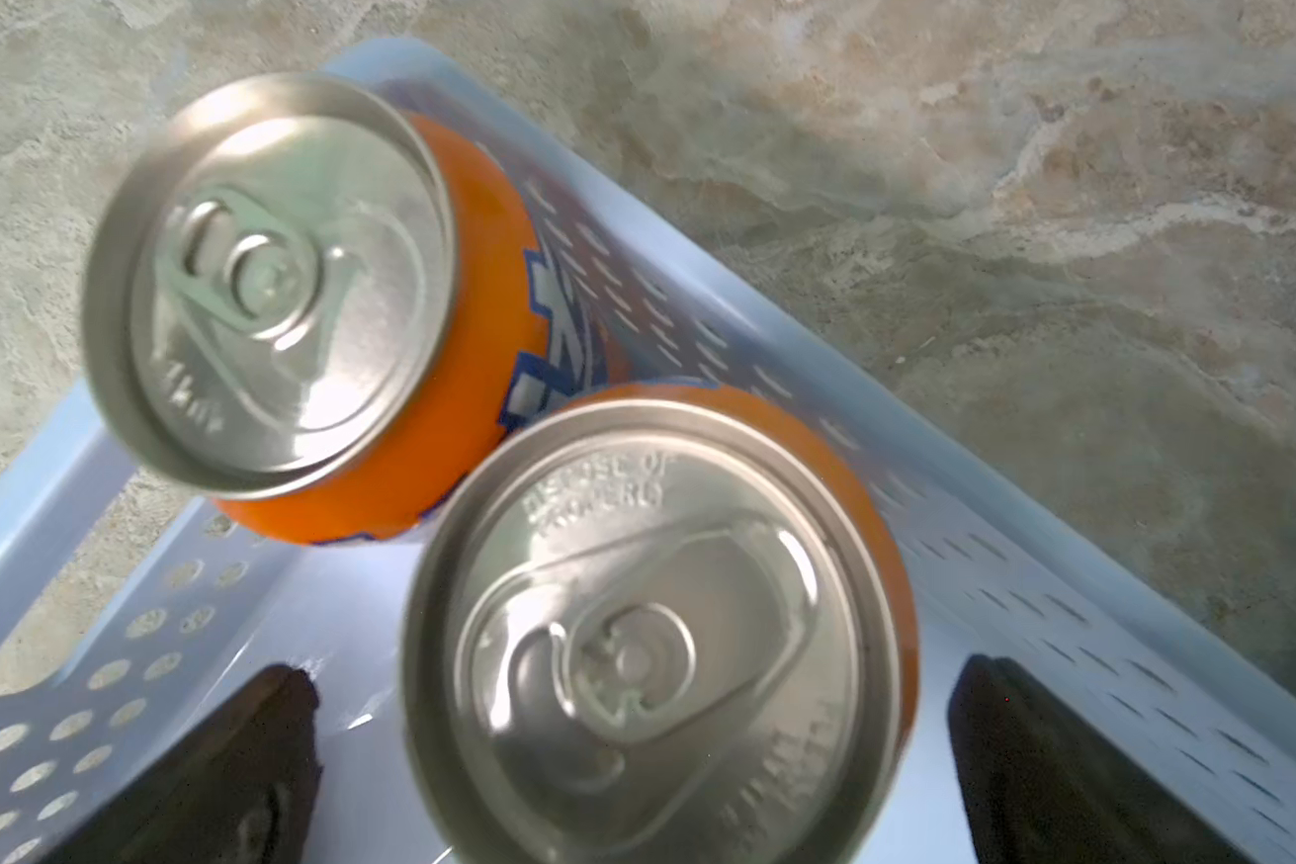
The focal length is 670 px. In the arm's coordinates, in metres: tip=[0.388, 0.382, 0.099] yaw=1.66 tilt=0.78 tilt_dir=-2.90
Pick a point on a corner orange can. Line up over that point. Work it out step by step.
Corner orange can: at (279, 284)
Going straight down, the gripper lands at: (674, 731)
Gap right in the picture ≈ -0.046 m
Gap up in the picture ≈ 0.064 m
Picture right, in the arm's axes = (cos(yaw), sin(yaw)) = (cos(1.66), sin(1.66)) = (-0.089, 0.996)
Picture up, in the arm's axes = (-sin(yaw), cos(yaw)) = (-0.996, -0.089)
Move = gap right * picture right + gap up * picture up = -0.046 * (-0.089, 0.996) + 0.064 * (-0.996, -0.089) = (-0.060, -0.052) m
New position = tip + move = (0.388, 0.382) + (-0.060, -0.052) = (0.328, 0.330) m
Length of the move = sqrt((-0.060)^2 + (-0.052)^2) = 0.079 m
Lined up already (within 0.02 m)? 0.079 >= 0.02, so no
